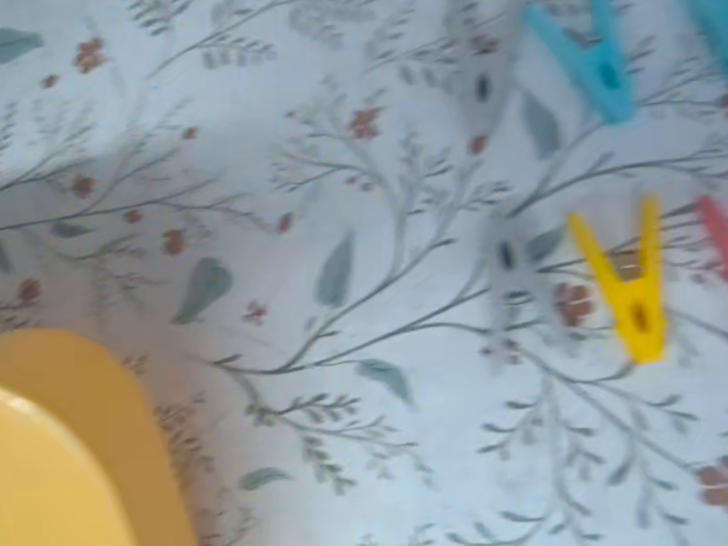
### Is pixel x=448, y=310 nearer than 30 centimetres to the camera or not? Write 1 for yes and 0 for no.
1

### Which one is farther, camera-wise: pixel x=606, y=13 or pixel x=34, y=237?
pixel x=34, y=237

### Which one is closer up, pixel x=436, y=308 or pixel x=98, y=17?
pixel x=436, y=308

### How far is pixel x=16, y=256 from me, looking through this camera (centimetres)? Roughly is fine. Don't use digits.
thirty centimetres

